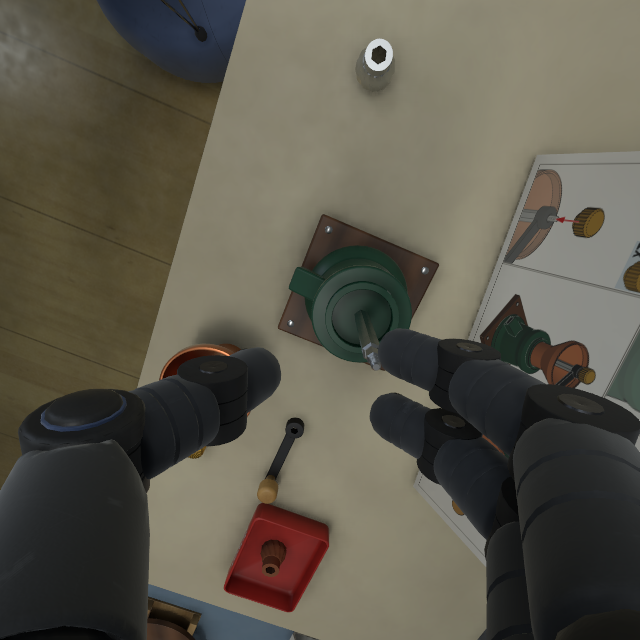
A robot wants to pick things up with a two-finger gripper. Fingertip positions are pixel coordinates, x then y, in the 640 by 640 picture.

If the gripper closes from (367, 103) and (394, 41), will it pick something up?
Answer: Yes

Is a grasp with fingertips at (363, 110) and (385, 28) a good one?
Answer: Yes

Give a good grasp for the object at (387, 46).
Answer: [[334, 74], [417, 61]]

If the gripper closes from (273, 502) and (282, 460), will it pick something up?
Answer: Yes

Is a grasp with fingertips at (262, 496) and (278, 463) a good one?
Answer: Yes

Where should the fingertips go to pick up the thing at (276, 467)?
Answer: [[250, 471], [289, 488]]

